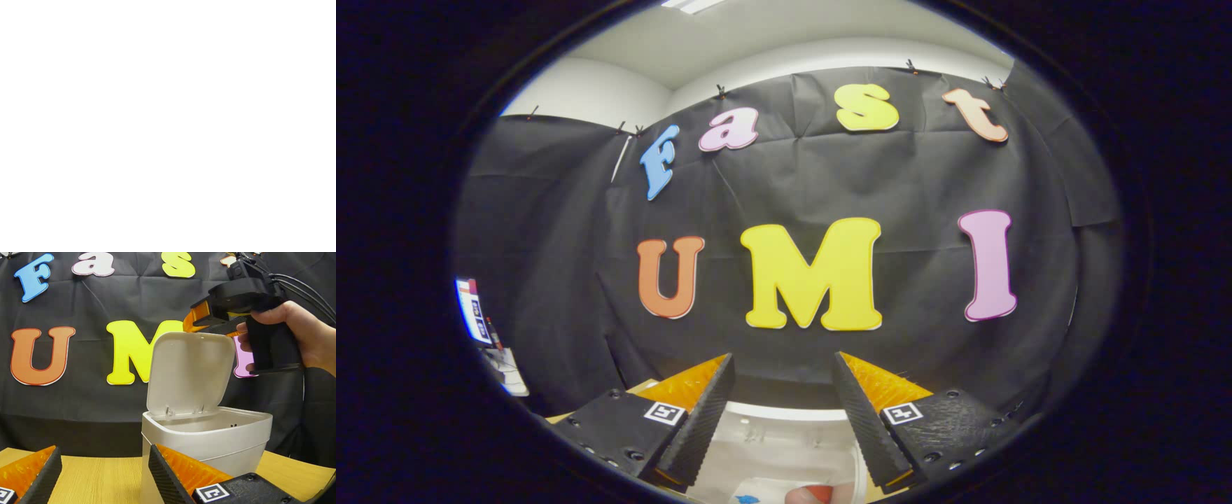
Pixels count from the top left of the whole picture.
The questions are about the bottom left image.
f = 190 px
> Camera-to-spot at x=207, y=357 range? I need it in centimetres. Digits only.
35.4
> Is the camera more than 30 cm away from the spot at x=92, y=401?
Yes
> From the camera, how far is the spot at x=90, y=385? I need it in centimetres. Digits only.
64.2
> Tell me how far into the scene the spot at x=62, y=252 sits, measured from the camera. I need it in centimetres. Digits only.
63.7
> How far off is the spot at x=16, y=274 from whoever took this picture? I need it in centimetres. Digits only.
55.8
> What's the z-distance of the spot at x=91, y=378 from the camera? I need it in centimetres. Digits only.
64.7
